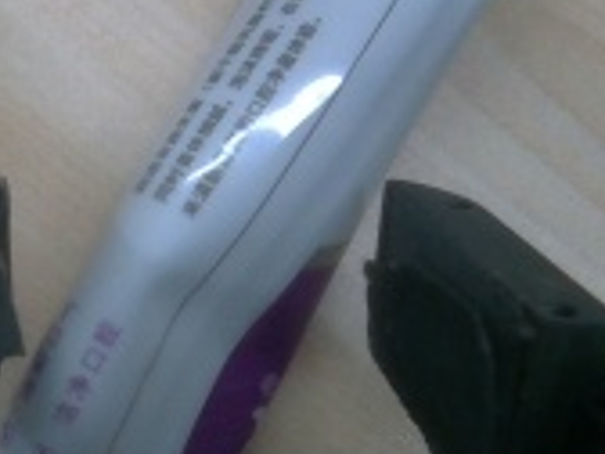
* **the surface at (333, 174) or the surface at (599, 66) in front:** the surface at (333, 174)
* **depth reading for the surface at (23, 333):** 124 mm
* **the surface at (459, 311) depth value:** 84 mm
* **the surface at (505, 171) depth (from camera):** 144 mm
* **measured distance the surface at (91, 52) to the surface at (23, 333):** 49 mm
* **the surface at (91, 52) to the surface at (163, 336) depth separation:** 29 mm
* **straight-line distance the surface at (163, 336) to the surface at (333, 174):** 31 mm
